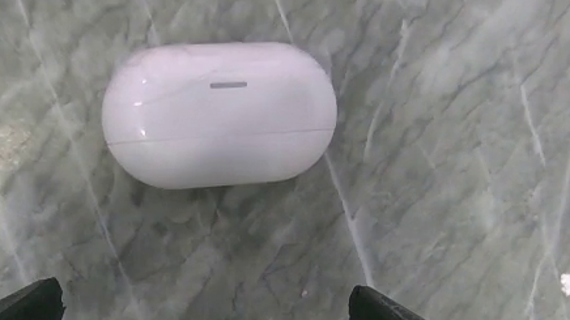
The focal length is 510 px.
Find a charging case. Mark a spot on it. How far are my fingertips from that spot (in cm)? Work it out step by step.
Where the fingertips would meet: pixel (204, 295), depth: about 14.9 cm
Charging case: pixel (220, 114), depth: about 13.8 cm
Forward = object depth - fingertip depth = 13.8 - 14.9 = -1.1 cm
Right of the fingertips: about 0.5 cm
Down from the fingertips: about -5.0 cm
Distance = sqrt(forward^2 + right^2 + down^2) = sqrt((-1.1)^2 + 0.5^2 + (-5.0)^2) = 5.1 cm
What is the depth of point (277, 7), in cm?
15.8
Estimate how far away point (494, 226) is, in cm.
18.8
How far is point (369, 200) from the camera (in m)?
0.176
